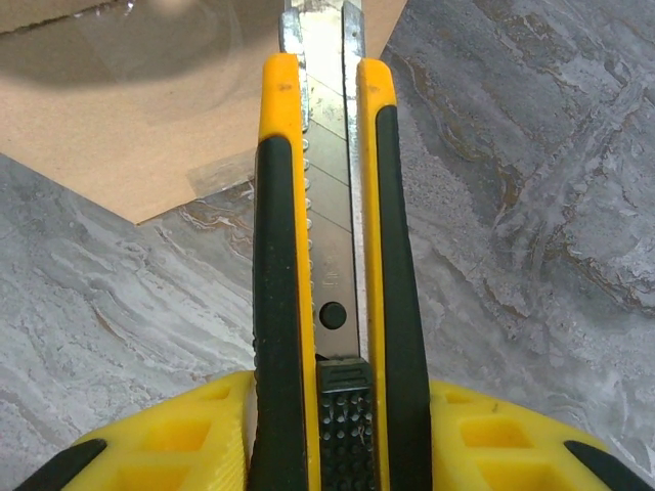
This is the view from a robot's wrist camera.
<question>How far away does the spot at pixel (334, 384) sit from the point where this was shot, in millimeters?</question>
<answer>Somewhere near 78 millimeters.</answer>
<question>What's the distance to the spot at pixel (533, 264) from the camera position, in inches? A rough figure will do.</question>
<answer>About 11 inches from the camera.</answer>
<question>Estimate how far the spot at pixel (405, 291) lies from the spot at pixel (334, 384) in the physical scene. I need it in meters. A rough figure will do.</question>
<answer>Straight line: 0.02 meters.</answer>
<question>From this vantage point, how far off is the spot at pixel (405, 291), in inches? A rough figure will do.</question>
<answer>Looks like 3 inches.</answer>
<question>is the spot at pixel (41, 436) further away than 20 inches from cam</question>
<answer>Nope.</answer>
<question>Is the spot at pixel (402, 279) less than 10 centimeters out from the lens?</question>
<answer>Yep.</answer>
